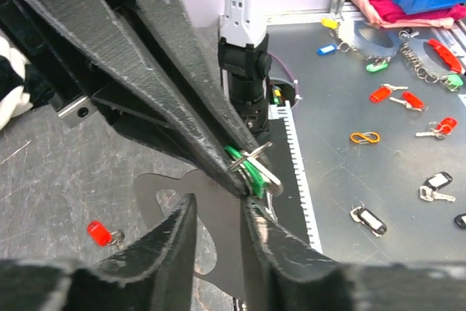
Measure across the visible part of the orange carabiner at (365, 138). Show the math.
Physical size ≈ 5.4 cm
Edge pixels: (349, 138), (380, 138)
Size in the image = 380 - 349 = 31 px
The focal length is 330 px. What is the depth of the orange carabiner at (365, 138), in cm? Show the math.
Depth = focal length × physical size / size in the image = 330 × 5.4 / 31 = 57.5 cm
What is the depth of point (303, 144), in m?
0.586
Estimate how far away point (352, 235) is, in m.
0.481
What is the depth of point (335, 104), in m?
0.643
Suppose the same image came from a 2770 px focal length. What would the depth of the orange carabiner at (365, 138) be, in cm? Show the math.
Depth = focal length × physical size / size in the image = 2770 × 5.4 / 31 = 482.5 cm
